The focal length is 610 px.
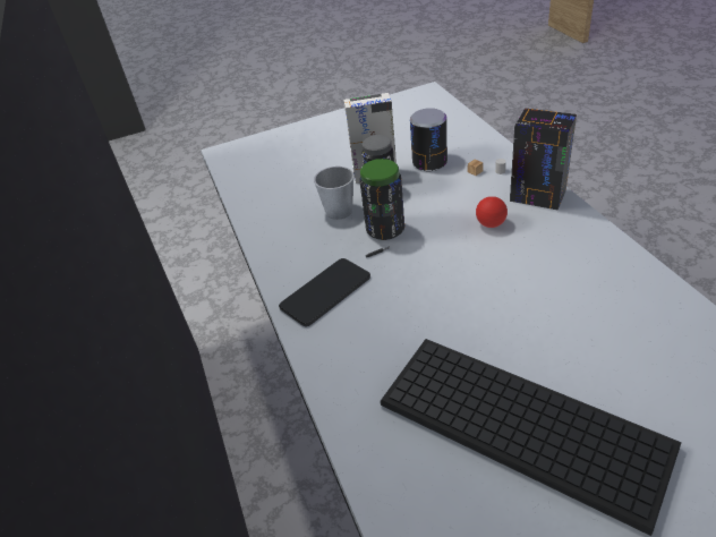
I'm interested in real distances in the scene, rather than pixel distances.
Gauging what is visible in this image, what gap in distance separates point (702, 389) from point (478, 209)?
45.6cm

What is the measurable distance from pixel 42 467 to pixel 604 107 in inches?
107.21

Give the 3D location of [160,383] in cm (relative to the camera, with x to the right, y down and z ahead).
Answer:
(-29.1, 16.9, 89.9)

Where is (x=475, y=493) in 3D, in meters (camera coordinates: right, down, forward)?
(0.143, 0.274, 0.746)

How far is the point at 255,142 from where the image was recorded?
144.9 centimetres

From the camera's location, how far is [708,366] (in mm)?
845

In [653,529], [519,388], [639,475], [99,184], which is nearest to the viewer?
[653,529]

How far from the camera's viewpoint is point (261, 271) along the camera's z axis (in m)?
1.098

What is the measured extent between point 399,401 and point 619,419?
28.3 cm

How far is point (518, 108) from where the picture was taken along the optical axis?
2.713 m

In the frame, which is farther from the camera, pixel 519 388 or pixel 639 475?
pixel 519 388

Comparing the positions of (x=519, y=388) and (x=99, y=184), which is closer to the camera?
(x=519, y=388)

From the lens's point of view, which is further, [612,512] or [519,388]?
[519,388]

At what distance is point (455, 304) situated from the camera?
0.985 m

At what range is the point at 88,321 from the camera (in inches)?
23.53

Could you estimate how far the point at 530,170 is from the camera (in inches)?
43.50

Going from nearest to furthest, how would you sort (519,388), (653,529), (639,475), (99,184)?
(653,529)
(639,475)
(519,388)
(99,184)

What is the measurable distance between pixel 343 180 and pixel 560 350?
527mm

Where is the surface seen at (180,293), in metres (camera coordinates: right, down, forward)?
(-0.592, 0.085, 2.040)

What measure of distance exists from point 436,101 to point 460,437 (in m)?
0.951

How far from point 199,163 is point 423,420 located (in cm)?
210.5

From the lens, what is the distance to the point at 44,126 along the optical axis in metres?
0.716

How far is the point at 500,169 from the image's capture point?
1232 mm
